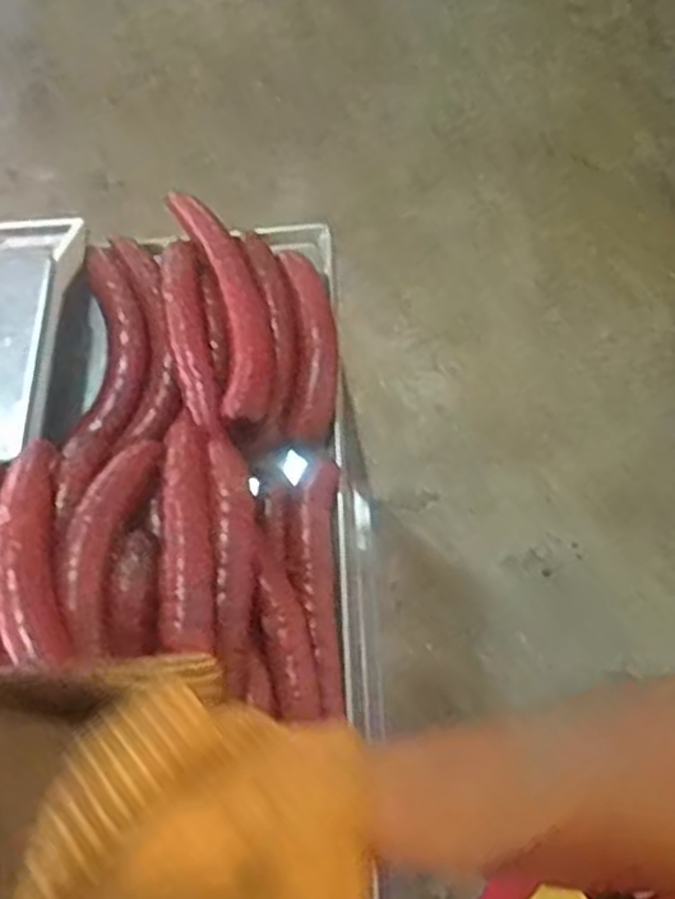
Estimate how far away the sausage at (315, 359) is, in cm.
87.5
